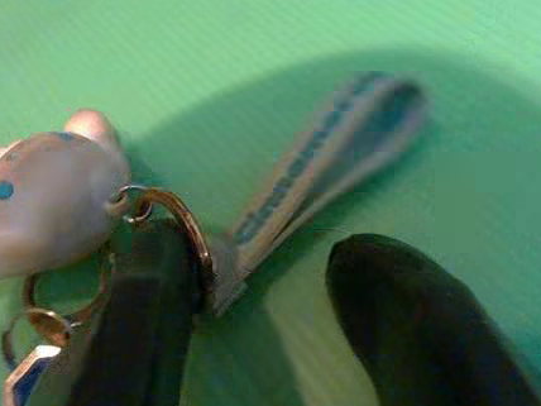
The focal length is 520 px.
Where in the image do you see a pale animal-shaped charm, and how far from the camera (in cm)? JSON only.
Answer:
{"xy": [19, 206], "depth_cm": 9.5}

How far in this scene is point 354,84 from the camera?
11.6 cm

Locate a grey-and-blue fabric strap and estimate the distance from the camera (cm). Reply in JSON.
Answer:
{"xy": [329, 156], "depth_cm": 10.6}

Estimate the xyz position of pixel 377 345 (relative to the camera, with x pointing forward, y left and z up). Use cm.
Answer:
(8.5, -1.7, -2.3)

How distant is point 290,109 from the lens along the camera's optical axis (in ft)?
0.407

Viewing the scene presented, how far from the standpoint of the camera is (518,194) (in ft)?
0.340

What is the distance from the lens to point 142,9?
0.159m

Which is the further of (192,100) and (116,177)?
(192,100)

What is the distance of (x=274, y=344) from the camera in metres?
0.097

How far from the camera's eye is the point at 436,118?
114 mm

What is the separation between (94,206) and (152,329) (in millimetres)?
42

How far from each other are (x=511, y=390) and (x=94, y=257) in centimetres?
8.7

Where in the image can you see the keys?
(23, 387)

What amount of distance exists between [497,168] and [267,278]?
5.1 centimetres

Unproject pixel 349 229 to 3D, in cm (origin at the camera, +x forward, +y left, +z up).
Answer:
(10.5, -1.6, -0.5)

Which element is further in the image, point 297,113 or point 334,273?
point 297,113

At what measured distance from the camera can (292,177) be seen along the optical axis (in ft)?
0.344

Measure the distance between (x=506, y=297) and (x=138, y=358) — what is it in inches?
2.61

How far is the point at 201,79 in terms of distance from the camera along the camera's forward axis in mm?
137

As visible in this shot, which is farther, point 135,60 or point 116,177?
point 135,60
